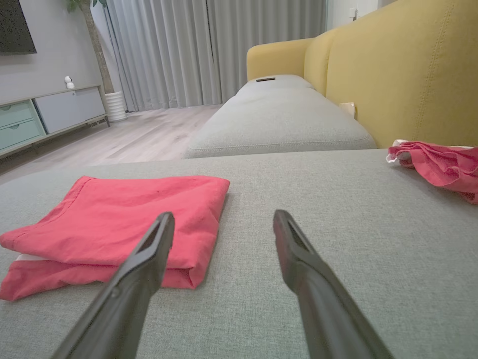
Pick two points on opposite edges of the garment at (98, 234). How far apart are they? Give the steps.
Physical span ≈ 21.2 cm
Endpoints: (0, 241), (217, 227)
Apparent span = √((217 - 0)² + (241 - 227)²) = 217 px
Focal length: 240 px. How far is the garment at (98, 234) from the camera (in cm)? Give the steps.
Depth = focal length · physical span / apparent span = 240 · 21.2 / 217 = 23.4 cm
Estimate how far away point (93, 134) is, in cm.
275.8
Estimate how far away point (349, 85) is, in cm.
98.6
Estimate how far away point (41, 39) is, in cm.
248.5
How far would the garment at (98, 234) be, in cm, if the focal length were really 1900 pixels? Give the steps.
Depth = focal length · physical span / apparent span = 1900 · 21.2 / 217 = 185.6 cm
